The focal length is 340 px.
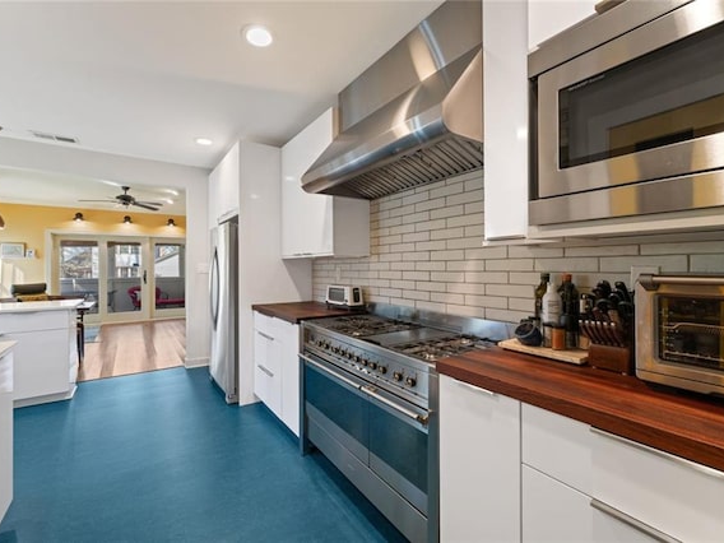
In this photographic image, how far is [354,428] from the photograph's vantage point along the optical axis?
1821mm

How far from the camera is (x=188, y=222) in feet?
14.4

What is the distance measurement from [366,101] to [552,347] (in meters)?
1.81

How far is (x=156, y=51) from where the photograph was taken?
1.99 metres

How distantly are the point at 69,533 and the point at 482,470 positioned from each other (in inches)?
78.9

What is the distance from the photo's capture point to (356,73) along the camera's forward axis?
7.43 feet

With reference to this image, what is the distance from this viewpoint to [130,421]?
9.27 ft

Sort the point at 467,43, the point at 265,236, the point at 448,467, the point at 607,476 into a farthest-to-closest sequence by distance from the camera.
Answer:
the point at 265,236
the point at 467,43
the point at 448,467
the point at 607,476

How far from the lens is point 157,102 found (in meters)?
2.64

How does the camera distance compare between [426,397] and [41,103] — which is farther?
[41,103]

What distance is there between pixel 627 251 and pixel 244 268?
2.80 meters

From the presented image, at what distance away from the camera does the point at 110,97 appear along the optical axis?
254cm

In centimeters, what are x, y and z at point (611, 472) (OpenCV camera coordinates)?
(60, 48, 84)

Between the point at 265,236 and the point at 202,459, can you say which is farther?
the point at 265,236

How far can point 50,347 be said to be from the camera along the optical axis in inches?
123

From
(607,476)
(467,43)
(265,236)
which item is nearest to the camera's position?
(607,476)

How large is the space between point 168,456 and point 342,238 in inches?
77.2

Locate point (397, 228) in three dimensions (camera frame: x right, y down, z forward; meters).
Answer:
(0.25, -0.31, 2.47)

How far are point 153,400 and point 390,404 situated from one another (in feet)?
9.46

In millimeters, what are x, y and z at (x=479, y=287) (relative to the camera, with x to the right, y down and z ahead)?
(638, 86, 1874)

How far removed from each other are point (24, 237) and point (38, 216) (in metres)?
0.51

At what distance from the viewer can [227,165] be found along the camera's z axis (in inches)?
140

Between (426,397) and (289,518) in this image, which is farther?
(289,518)
